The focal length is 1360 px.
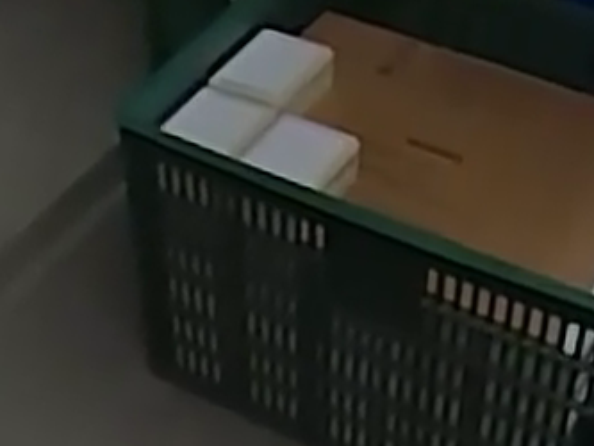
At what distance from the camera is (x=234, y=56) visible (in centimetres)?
173.0

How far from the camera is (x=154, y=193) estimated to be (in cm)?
158.2

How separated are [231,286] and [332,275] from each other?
152 mm

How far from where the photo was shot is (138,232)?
180.3 cm

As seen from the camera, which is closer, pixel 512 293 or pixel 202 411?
pixel 512 293

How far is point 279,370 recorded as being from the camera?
1.640 m

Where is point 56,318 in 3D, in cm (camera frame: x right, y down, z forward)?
(-33.2, 13.2, 187.1)

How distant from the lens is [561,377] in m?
1.406

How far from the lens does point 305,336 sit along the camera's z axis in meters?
1.581

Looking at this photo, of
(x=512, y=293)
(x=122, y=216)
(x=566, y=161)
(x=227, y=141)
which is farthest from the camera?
(x=122, y=216)

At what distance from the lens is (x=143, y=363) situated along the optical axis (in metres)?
1.781

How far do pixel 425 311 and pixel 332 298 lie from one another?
0.397 feet

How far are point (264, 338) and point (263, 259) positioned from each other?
0.126m

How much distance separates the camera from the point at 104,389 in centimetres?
180.5

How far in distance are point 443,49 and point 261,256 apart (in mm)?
458

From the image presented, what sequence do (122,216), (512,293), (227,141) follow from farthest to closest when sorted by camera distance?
(122,216) → (227,141) → (512,293)

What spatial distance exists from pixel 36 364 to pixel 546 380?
0.767 meters

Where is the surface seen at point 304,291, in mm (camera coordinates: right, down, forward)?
(8, 77, 1528)

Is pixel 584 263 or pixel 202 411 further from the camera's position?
pixel 202 411

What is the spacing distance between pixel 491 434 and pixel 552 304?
0.791 feet

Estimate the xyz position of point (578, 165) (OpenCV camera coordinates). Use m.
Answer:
(0.340, -0.070, 1.639)

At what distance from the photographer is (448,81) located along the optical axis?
1.800 meters

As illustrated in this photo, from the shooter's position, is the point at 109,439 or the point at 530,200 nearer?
the point at 530,200
